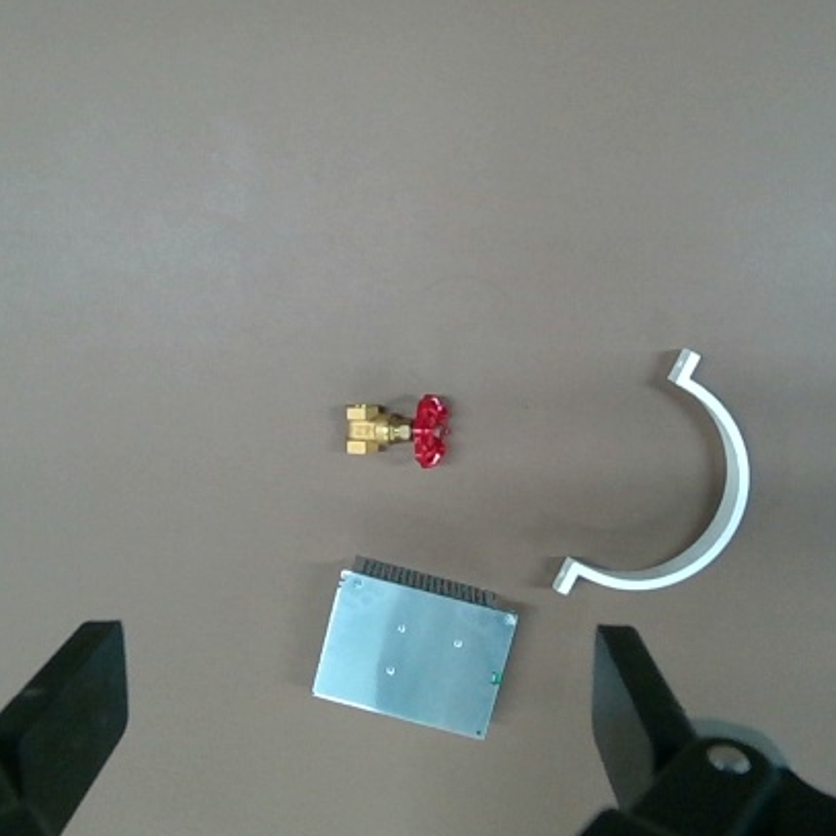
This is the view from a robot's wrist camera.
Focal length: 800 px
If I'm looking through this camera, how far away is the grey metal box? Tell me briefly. Around 56.8cm.
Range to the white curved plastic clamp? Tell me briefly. Close to 56.6cm.
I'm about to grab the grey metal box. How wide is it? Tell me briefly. It's about 12.9cm across.
